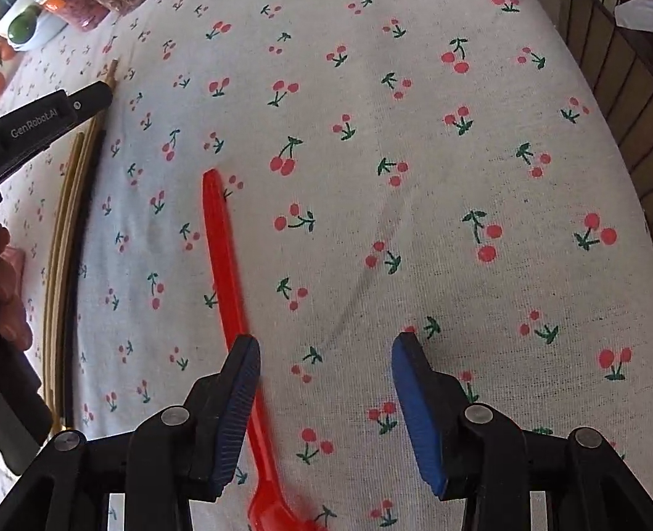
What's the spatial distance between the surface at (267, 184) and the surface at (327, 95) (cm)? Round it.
5cm
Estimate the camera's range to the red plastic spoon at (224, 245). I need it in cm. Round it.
16cm
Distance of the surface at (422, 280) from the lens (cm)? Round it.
13cm
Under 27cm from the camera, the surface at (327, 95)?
yes
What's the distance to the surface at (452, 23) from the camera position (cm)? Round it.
14cm
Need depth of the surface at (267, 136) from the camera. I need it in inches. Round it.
6in
